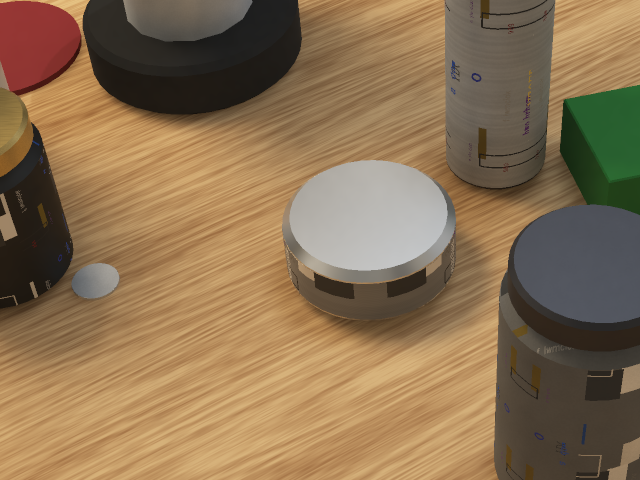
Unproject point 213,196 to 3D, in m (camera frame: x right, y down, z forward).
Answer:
(-0.057, -0.023, 0.703)

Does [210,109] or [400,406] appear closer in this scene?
[400,406]

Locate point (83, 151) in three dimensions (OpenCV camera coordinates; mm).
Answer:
(-134, -50, 738)

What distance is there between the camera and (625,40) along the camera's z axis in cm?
77.2

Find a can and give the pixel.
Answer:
[370,240]

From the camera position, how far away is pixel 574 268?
472 millimetres

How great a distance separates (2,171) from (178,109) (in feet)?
0.548

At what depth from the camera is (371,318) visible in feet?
2.054

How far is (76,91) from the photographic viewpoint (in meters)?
0.777

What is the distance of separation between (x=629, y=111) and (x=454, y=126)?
0.090m

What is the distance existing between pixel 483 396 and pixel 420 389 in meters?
0.029

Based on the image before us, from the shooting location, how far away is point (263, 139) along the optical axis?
0.733 meters

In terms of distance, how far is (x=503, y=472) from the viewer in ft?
1.790

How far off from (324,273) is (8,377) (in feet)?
0.524

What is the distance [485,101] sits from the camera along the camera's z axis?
64.5 centimetres

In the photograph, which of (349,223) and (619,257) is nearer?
(619,257)

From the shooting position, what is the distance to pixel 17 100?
2.025 feet

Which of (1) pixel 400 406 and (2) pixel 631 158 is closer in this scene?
(1) pixel 400 406
